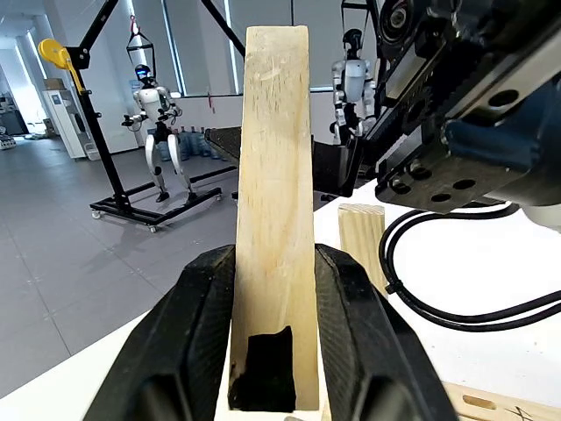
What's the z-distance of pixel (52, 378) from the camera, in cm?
Around 35.0 cm.
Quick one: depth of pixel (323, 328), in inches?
The camera is 3.0 in from pixel (323, 328).
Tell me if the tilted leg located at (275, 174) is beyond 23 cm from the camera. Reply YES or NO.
NO
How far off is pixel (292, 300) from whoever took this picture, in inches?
3.5 in from the camera.
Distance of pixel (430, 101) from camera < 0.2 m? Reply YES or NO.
YES
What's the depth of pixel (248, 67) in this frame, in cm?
Approximately 11.7 cm.
